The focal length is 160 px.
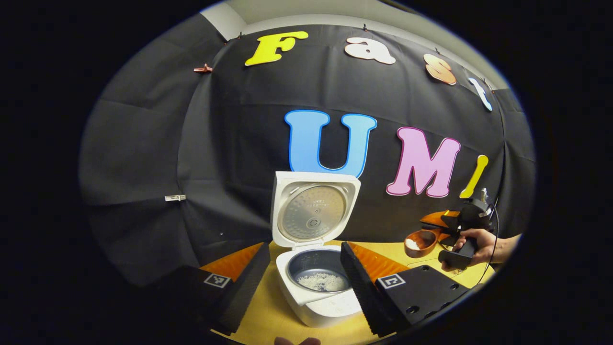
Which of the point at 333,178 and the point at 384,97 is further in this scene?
the point at 384,97

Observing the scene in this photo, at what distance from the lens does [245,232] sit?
730 mm

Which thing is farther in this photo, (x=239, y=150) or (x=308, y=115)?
(x=239, y=150)

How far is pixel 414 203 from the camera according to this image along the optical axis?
1.837ft

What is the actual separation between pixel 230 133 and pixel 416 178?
2.696 ft

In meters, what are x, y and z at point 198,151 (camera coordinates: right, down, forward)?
(-0.501, -0.139, 0.574)

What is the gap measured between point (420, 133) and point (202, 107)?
96.6cm

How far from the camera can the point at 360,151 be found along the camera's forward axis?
532 millimetres

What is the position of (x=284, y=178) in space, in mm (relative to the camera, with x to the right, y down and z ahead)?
(-47, 1, 328)

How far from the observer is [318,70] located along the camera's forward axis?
1.553 feet

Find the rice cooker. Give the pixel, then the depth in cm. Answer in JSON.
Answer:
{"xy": [319, 287], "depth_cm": 34.8}

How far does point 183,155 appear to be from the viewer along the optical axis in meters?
0.530

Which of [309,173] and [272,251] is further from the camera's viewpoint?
[272,251]

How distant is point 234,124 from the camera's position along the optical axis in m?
0.577

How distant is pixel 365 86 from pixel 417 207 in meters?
0.631

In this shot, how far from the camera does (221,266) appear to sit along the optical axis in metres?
0.086

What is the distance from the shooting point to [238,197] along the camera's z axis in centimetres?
68.5

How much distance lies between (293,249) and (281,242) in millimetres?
60
